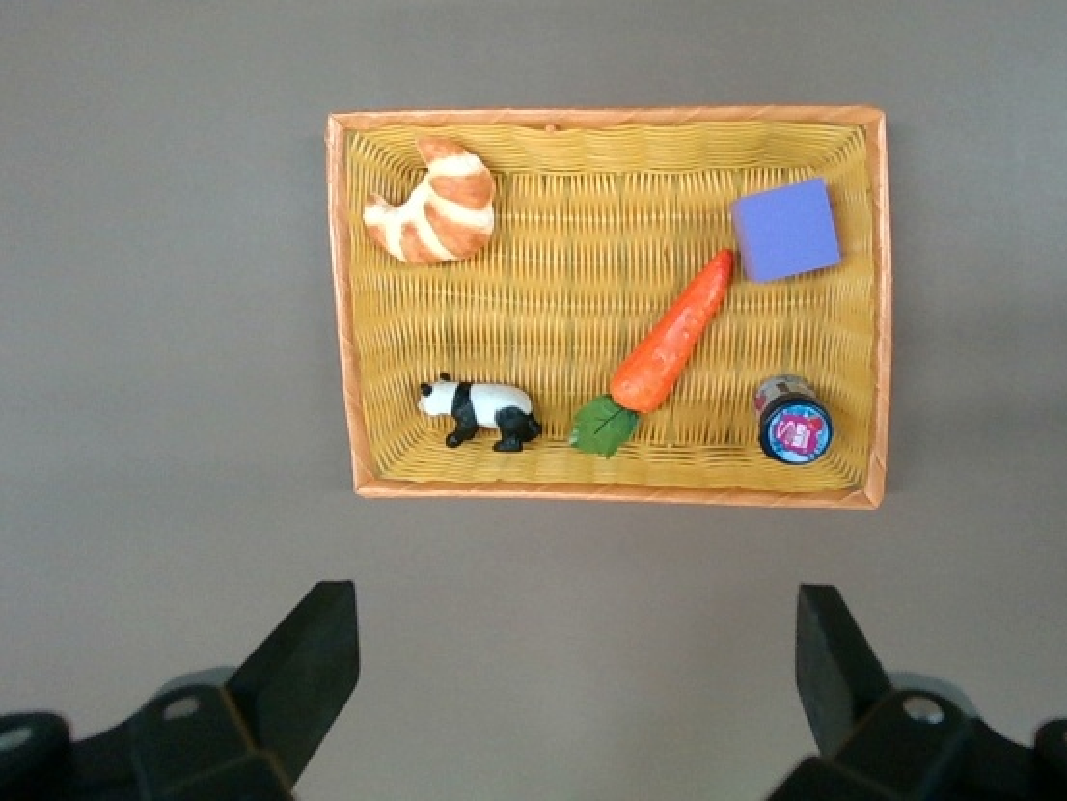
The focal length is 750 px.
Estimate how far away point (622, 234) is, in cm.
58.8
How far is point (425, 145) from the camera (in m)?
0.545
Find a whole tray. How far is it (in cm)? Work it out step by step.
Location: (880, 298)
Edges: (336, 306), (892, 306)
Apparent size = 892 - 336 = 556 px
Real size: about 40.0 cm
Depth = focal length * real size / apparent size = 750 * 40.0 / 556 = 54.0 cm
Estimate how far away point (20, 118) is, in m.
0.610
